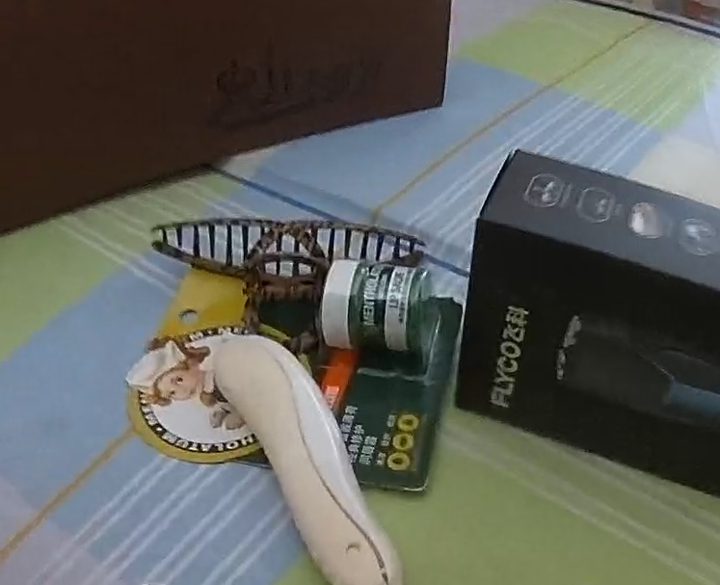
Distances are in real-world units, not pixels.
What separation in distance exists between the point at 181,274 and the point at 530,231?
0.159m

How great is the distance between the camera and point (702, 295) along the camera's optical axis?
173 mm

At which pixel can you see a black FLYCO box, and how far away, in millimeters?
(666, 338), 185 millimeters

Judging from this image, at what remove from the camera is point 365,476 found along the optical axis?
21.6 centimetres

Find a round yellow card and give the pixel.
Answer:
(174, 386)

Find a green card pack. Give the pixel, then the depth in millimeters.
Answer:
(411, 425), 231 millimeters

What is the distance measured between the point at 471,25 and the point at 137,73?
10.21 inches

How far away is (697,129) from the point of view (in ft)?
1.247

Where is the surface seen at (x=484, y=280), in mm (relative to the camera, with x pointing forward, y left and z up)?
(201, -35, 4)

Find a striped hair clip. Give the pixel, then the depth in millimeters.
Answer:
(290,237), 270 millimeters

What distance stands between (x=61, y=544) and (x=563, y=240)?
172 millimetres

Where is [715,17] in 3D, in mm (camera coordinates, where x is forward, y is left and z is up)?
(482, -268, 224)

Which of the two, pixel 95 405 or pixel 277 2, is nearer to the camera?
pixel 95 405

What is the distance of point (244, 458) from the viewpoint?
0.224 m

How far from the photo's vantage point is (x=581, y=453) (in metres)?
0.224

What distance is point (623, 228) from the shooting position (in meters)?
0.188

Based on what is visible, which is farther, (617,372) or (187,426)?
(187,426)

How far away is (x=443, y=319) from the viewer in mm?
266

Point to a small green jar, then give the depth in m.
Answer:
(377,305), 0.239 m

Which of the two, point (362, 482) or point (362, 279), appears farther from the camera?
point (362, 279)

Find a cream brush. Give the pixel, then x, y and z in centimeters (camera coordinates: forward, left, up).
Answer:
(309, 435), at (21.2, 1.5, -4.2)

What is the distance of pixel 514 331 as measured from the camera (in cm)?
20.7

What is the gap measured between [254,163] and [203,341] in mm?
120
